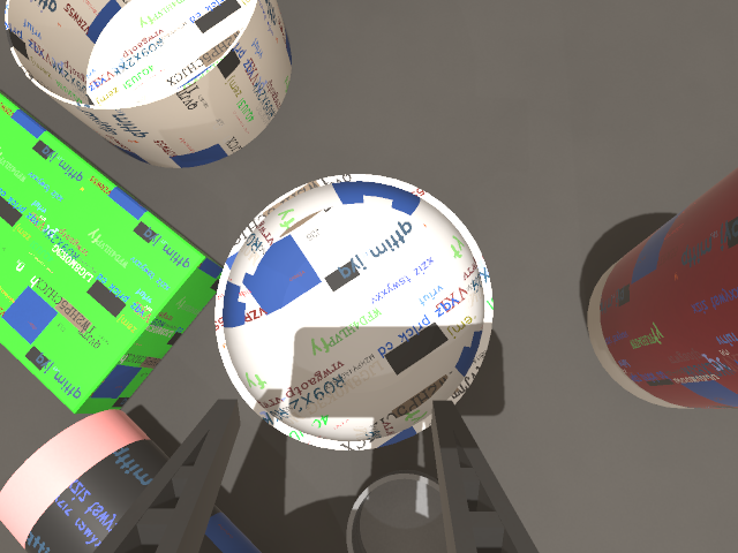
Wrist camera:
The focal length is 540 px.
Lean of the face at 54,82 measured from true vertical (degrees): 1
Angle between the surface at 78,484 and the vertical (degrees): 65
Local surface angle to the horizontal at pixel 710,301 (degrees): 90
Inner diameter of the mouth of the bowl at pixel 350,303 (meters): 0.088
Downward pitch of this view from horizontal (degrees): 75
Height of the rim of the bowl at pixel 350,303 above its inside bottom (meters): 0.019
